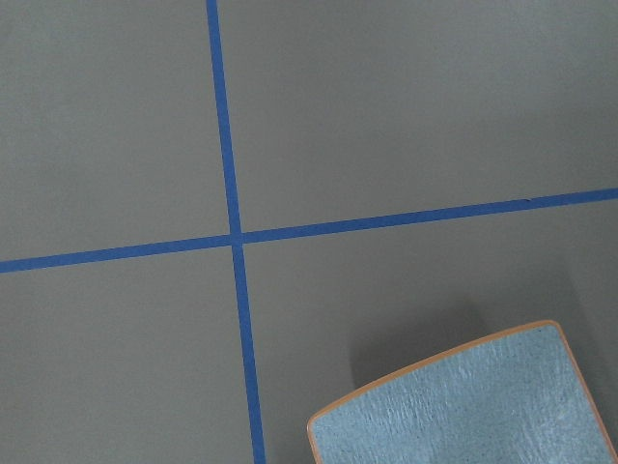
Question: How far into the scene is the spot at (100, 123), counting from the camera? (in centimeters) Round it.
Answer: The depth is 42 centimeters.

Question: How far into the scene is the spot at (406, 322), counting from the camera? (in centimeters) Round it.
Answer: The depth is 40 centimeters.

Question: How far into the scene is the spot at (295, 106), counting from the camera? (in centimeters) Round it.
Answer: The depth is 42 centimeters.

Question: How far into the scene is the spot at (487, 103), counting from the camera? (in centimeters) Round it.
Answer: The depth is 42 centimeters.

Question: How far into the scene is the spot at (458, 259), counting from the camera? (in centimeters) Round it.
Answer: The depth is 41 centimeters.

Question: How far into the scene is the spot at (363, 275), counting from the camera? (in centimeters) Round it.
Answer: The depth is 40 centimeters.

